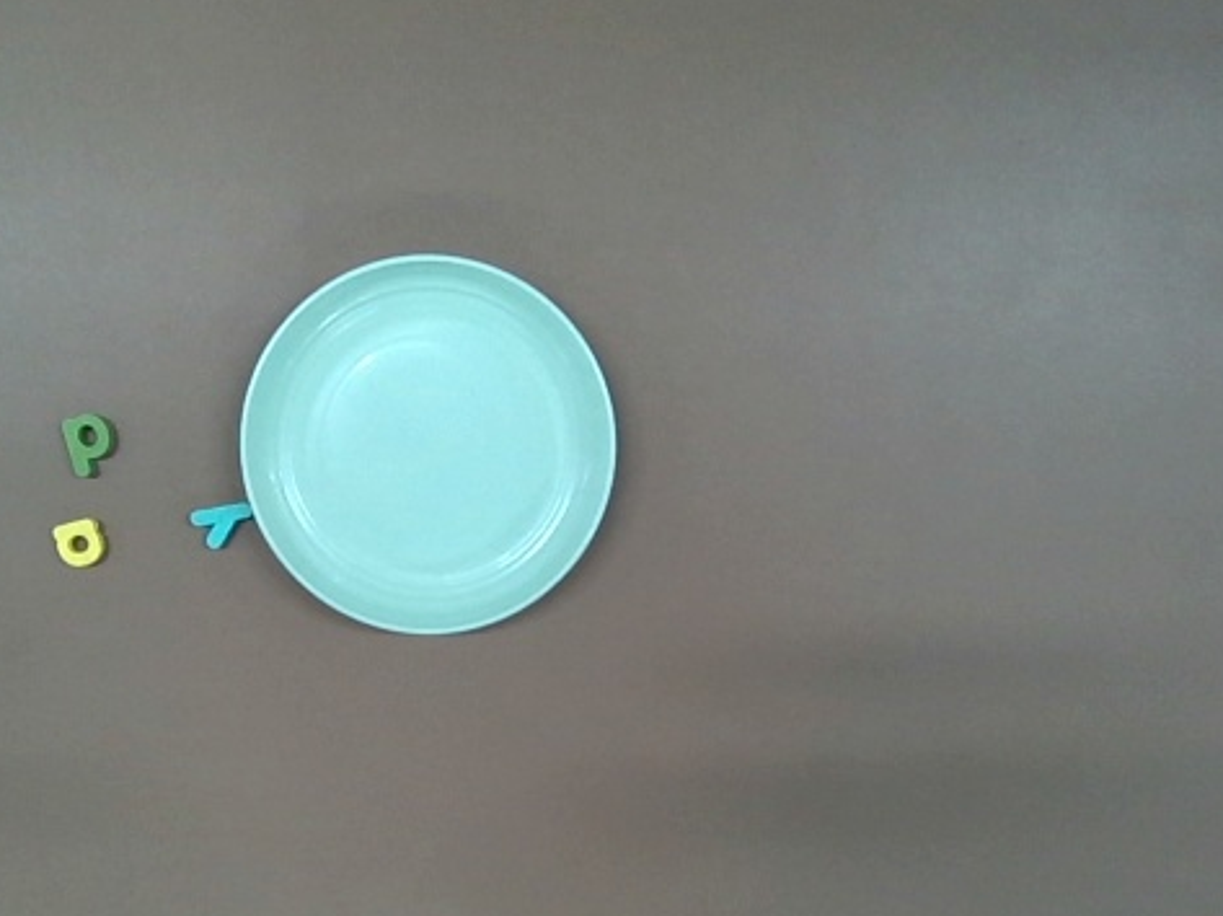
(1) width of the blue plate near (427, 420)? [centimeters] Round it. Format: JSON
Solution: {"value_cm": 20}
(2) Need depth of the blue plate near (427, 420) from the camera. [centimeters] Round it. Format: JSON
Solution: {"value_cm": 54}
